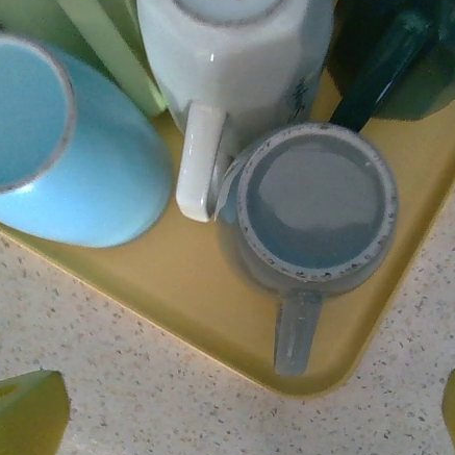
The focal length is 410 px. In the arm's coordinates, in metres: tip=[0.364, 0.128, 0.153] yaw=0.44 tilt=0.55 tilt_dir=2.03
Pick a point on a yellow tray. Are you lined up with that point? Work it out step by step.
Yellow tray: at (171, 276)
Where the gripper would land: (255, 321)
Gap right in the image ≈ -0.048 m
Gap up in the image ≈ 0.026 m
Image right, in the arm's axes = (cos(yaw), sin(yaw)) = (cos(0.44), sin(0.44)) = (0.905, 0.426)
Image up, in the arm's axes = (-sin(yaw), cos(yaw)) = (-0.426, 0.905)
Move = gap right × image right + gap up × image up = -0.048 × (0.905, 0.426) + 0.026 × (-0.426, 0.905) = (-0.055, 0.003) m
New position = tip + move = (0.364, 0.128) + (-0.055, 0.003) = (0.309, 0.131) m
Distance to move = √((-0.055)² + 0.003²) = 0.055 m
Lined up (within 0.02 m)? 0.055 ≥ 0.02, so no
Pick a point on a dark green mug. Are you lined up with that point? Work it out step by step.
Dark green mug: at (414, 42)
Where the gripper would land: (255, 321)
Gap right in the image ≈ 0.063 m
Gap up in the image ≈ 0.115 m
Image right, in the arm's axes = (cos(yaw), sin(yaw)) = (cos(0.44), sin(0.44)) = (0.905, 0.426)
Image up, in the arm's axes = (-sin(yaw), cos(yaw)) = (-0.426, 0.905)
Move = gap right × image right + gap up × image up = 0.063 × (0.905, 0.426) + 0.115 × (-0.426, 0.905) = (0.008, 0.131) m
New position = tip + move = (0.364, 0.128) + (0.008, 0.131) = (0.372, 0.259) m
Distance to move = √(0.008² + 0.131²) = 0.131 m
Lined up (within 0.02 m)? 0.131 ≥ 0.02, so no
